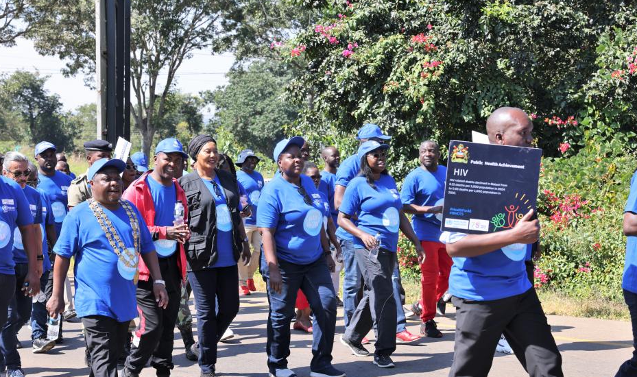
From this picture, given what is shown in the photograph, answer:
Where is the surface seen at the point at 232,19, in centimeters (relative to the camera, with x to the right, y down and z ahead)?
(-362, -707, 3208)

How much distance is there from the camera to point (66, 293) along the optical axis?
10.2 meters

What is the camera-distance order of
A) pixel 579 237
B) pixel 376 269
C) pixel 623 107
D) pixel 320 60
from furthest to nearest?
pixel 320 60 > pixel 623 107 > pixel 579 237 > pixel 376 269

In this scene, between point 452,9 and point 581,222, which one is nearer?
point 581,222

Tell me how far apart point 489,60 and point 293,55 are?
4329 millimetres

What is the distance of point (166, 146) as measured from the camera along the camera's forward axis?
241 inches

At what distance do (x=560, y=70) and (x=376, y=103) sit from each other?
3769mm

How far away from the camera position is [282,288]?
21.1ft

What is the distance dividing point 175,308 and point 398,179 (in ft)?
33.3

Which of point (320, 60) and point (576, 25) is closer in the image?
point (576, 25)

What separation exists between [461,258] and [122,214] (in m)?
2.37

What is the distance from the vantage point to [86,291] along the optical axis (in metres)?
5.03

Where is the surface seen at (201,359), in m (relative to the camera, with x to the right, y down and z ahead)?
(-0.99, 1.46, 6.51)

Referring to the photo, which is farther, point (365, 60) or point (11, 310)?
point (365, 60)

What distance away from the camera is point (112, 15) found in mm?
10747

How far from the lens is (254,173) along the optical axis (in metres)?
11.7

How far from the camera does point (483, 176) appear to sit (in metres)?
3.86

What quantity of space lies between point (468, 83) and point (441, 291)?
7.23 metres

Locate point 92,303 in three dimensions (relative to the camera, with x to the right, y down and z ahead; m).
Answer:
(-1.47, 0.76, 4.99)

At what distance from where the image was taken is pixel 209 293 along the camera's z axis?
6430 mm

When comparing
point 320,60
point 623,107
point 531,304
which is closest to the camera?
point 531,304

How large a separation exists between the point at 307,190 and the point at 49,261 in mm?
3125

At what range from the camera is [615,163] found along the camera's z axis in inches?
482
